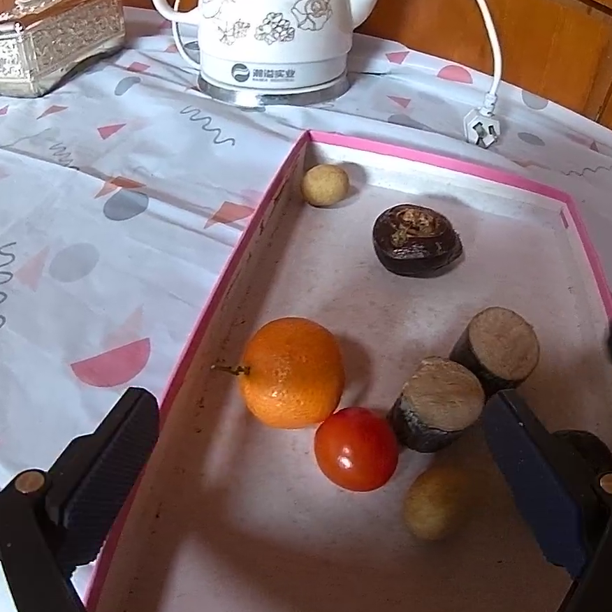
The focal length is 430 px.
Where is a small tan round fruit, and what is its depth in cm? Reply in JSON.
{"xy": [325, 184], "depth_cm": 24.3}
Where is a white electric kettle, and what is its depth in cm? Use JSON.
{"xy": [279, 10], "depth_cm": 30.3}
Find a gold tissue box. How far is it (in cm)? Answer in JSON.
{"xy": [66, 26], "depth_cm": 36.5}
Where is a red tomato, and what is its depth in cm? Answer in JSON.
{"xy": [353, 446], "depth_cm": 13.2}
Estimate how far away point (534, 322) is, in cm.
20.9
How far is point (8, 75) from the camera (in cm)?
35.9
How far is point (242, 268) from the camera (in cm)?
19.2
